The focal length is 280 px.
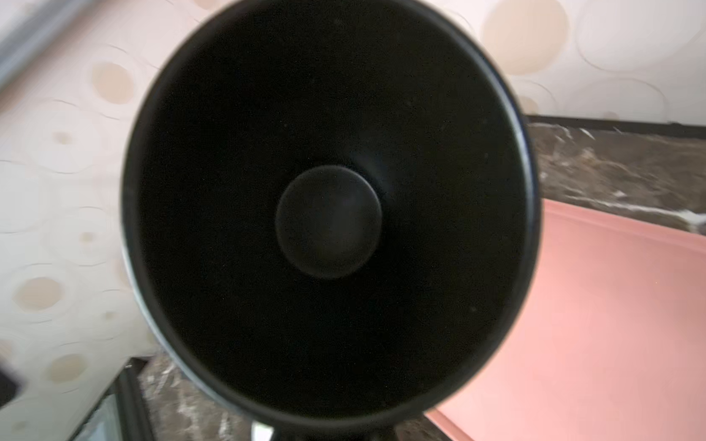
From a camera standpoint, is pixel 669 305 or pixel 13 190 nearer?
pixel 669 305

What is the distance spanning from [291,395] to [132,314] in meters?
0.675

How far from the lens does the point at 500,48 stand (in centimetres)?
42.7

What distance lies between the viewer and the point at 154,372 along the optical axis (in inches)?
20.16

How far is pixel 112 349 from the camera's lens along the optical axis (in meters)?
0.539

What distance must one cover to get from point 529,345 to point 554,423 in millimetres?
61

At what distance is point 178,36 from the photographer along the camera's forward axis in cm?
48.5

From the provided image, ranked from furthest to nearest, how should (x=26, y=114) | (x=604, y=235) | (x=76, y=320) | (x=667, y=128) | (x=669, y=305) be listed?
(x=76, y=320), (x=26, y=114), (x=667, y=128), (x=604, y=235), (x=669, y=305)

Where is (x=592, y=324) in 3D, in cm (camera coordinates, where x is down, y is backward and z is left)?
(9.2, -28.2, -22.6)

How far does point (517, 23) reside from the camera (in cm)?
39.3

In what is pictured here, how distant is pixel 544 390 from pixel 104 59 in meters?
0.701

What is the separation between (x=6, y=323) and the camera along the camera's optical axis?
41.8cm

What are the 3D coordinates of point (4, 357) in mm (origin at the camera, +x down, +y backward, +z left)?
(213, -427, 580)

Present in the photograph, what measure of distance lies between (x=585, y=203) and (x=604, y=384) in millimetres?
180

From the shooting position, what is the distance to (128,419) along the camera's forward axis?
1.554 ft

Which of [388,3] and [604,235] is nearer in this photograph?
[388,3]

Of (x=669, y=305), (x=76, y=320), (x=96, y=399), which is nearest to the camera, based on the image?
(x=669, y=305)

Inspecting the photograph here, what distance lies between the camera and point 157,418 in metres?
0.455

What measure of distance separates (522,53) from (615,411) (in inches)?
15.81

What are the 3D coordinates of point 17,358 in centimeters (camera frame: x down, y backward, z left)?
(22.1, -43.9, 57.3)

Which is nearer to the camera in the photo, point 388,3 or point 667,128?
point 388,3

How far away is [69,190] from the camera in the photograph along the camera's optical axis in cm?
43.0

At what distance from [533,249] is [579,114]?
0.488m
